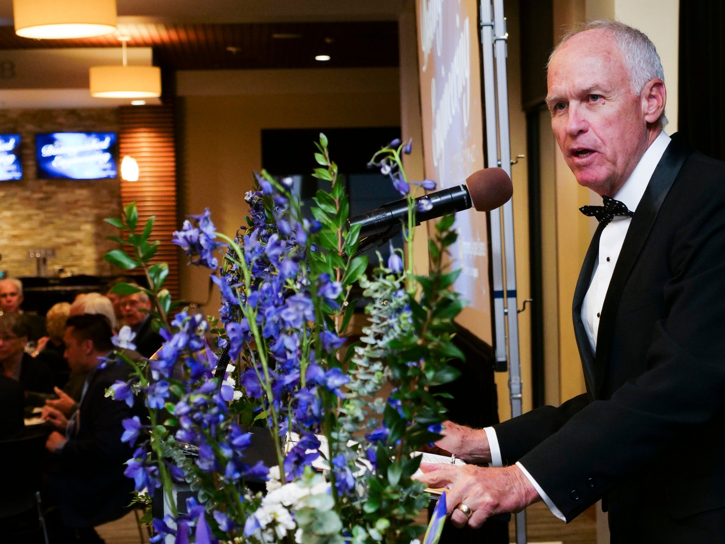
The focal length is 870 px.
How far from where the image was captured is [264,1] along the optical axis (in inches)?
317

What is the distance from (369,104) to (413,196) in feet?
40.8

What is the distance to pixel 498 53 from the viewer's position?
8.67 feet

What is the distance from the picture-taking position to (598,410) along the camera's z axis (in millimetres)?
1235

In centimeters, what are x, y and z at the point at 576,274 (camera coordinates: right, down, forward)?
(142, 2, 573)

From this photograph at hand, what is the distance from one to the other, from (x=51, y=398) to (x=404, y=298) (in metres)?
4.82

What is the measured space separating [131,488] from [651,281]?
3141 millimetres

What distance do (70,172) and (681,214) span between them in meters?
12.2

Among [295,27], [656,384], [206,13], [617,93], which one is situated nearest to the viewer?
[656,384]

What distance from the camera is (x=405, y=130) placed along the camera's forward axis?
30.5 feet

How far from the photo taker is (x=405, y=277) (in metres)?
0.67

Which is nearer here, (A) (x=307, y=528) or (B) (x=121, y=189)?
(A) (x=307, y=528)

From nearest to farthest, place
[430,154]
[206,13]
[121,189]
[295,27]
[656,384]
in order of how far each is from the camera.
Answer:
[656,384] < [430,154] < [206,13] < [295,27] < [121,189]

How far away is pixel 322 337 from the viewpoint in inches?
27.1

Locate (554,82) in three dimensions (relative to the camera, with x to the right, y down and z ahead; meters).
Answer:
(0.34, -0.34, 1.53)

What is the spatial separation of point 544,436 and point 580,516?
3.94m

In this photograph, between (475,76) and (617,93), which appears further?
(475,76)

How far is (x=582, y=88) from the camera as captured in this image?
58.3 inches

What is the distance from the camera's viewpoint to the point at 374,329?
0.67 meters

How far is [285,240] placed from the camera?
829 millimetres

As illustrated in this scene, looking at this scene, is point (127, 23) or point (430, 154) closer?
point (430, 154)

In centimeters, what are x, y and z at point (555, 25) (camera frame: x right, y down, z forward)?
(110, -141, 492)

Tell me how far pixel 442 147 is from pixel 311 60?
8.17 meters
